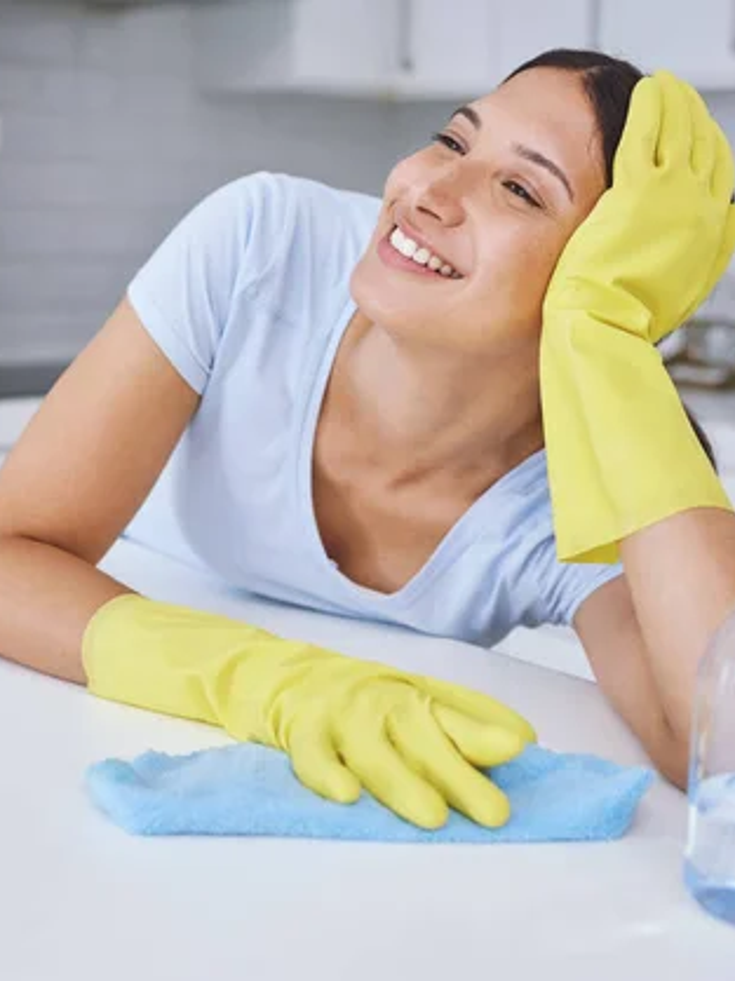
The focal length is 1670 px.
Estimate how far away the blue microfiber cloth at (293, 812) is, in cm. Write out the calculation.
Endpoints: (86, 790), (648, 790)
True span ≈ 32.5 cm
Apparent span = 648 − 86 = 562 px
Distance = focal length × true span ÷ apparent span = 1670 × 32.5 ÷ 562 = 96.6 cm
